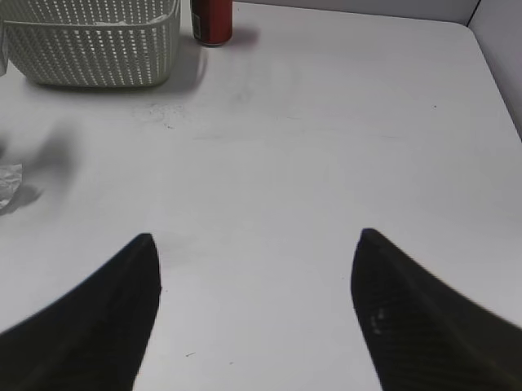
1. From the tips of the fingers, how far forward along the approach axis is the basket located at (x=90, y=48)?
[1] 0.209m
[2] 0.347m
2
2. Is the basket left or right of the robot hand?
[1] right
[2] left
2
